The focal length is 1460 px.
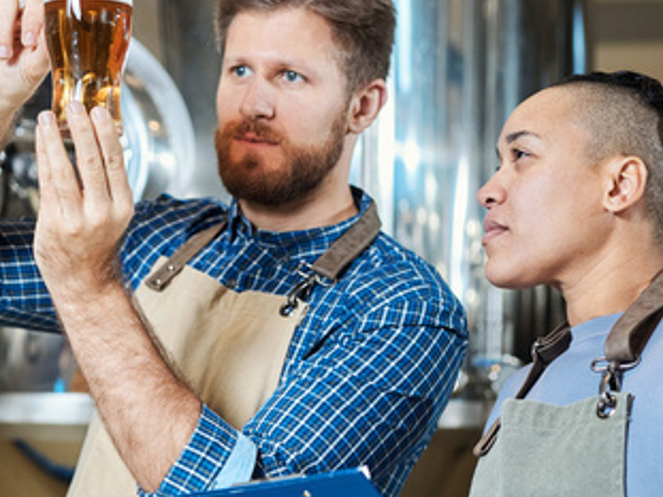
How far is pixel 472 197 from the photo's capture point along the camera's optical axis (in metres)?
2.24

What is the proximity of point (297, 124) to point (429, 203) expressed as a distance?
749mm

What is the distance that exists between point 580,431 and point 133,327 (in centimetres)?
38

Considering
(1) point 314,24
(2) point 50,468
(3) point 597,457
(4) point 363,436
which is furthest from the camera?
(2) point 50,468

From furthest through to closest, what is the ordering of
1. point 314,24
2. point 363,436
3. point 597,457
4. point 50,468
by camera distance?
point 50,468 > point 314,24 > point 363,436 > point 597,457

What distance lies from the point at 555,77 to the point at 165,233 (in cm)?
111

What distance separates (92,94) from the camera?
3.96ft

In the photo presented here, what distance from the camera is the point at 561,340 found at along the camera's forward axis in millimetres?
1257

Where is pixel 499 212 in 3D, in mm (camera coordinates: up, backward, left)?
(31, -1249, -144)

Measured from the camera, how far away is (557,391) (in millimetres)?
1205

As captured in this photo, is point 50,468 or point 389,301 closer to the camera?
point 389,301

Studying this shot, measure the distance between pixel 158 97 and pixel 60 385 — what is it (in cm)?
43

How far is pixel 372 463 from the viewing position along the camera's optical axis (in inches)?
52.8

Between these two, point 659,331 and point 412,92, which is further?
point 412,92

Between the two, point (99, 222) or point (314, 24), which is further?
point (314, 24)

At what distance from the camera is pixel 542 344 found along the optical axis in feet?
4.16

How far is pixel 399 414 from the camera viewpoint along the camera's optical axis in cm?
135

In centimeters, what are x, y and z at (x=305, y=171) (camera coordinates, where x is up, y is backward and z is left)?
(8, -150, 3)

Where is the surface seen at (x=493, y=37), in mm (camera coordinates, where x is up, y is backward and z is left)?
(334, -2339, -257)

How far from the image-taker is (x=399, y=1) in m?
2.22

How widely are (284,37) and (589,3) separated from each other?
4.61ft

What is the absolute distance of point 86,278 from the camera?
122cm

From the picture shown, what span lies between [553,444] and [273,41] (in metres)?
0.57
